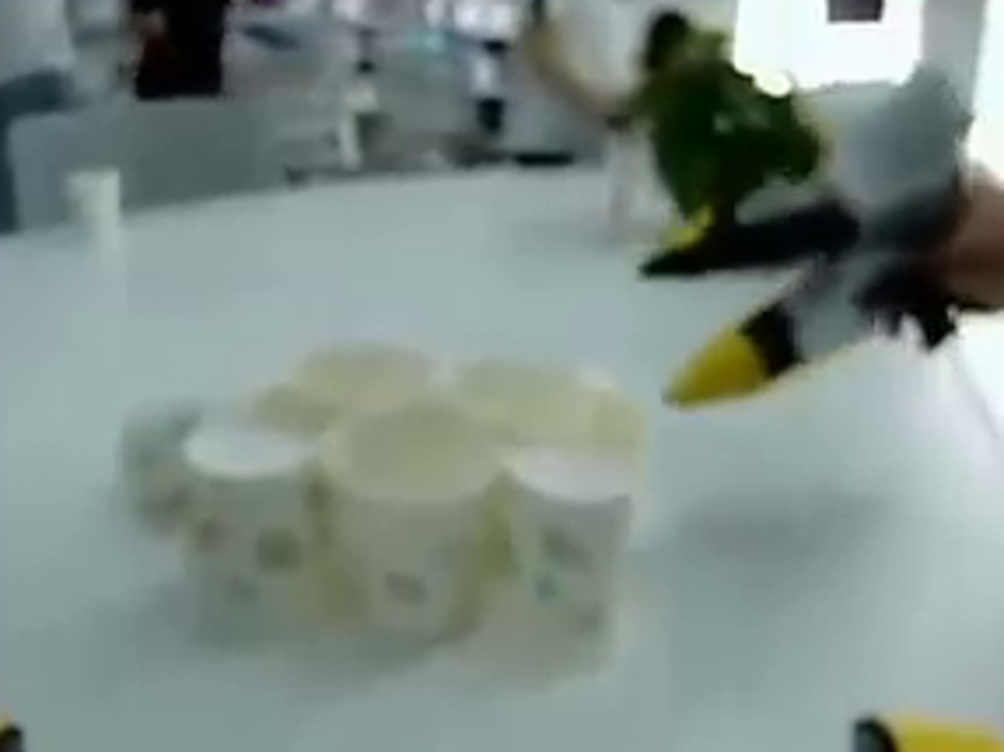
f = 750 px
the paper cup at <407, 466> length estimate: 4.0 in
breadth of the paper cup at <407, 466>: 2.3 in
foreground pick, the green plant vs the small cup at <152, 438>: The small cup
range the green plant at <718, 134> to the small cup at <152, 438>: 30.1 in
